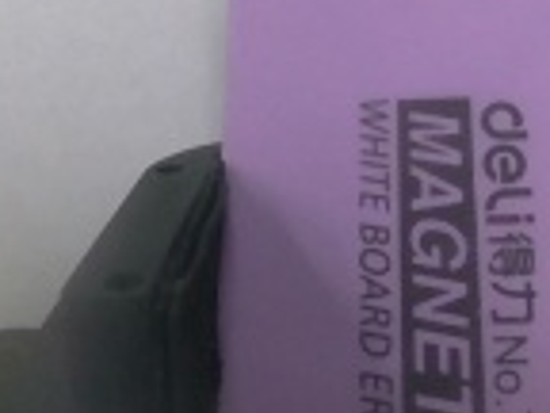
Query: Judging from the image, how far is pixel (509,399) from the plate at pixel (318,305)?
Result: can't see any plate
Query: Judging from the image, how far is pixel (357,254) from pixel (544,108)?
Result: 2.4 centimeters
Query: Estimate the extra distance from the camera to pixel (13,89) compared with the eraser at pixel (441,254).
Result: 5.9 centimeters
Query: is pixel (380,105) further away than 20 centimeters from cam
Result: no
